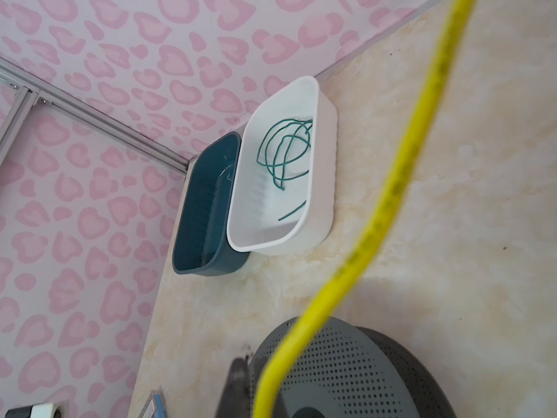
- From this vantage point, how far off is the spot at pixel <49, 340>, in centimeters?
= 63.9
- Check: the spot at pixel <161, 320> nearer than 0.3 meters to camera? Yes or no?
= no
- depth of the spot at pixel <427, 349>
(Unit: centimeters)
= 30.5
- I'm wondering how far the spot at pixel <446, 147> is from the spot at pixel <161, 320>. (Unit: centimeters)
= 59.9
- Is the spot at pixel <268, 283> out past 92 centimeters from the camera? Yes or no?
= no
